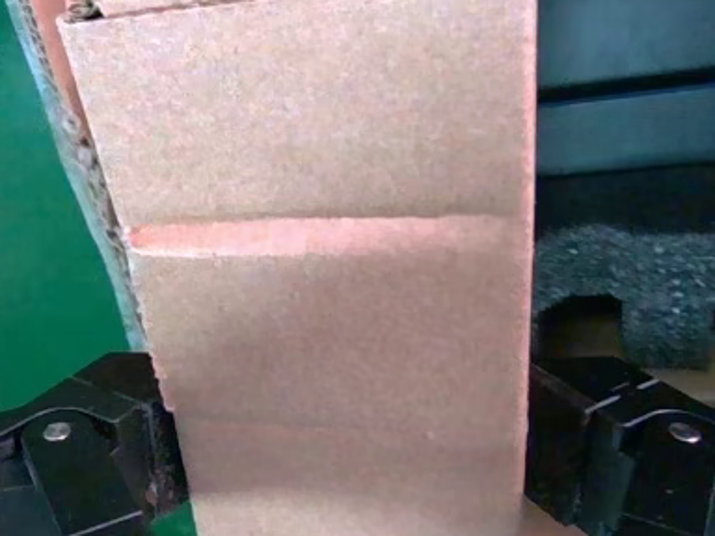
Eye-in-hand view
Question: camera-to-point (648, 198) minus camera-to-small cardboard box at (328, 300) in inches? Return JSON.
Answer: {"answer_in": 12.0}

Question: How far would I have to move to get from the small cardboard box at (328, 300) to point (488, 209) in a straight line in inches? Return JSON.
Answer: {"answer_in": 1.0}

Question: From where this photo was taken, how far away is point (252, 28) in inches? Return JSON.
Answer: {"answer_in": 3.9}

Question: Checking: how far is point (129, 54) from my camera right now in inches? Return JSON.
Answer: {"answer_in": 4.0}

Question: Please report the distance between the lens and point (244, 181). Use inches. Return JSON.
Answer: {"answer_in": 4.3}

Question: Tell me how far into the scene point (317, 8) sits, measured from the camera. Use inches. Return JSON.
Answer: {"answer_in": 3.9}

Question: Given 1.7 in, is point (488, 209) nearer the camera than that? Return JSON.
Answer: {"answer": false}

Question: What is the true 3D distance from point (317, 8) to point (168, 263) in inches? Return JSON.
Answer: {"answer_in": 1.6}

